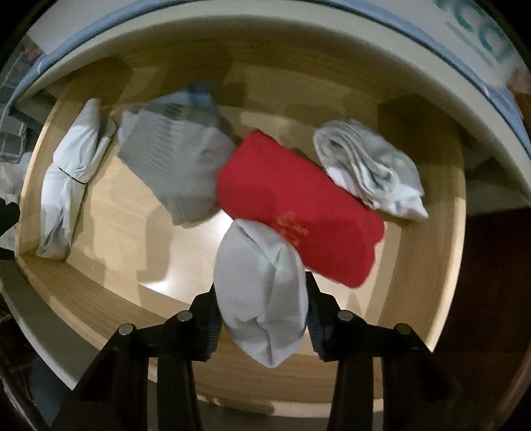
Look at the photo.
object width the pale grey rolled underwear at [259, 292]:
3.7 cm
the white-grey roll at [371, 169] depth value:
11.7 cm
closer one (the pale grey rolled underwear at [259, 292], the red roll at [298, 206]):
the pale grey rolled underwear
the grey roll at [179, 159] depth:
11.8 cm
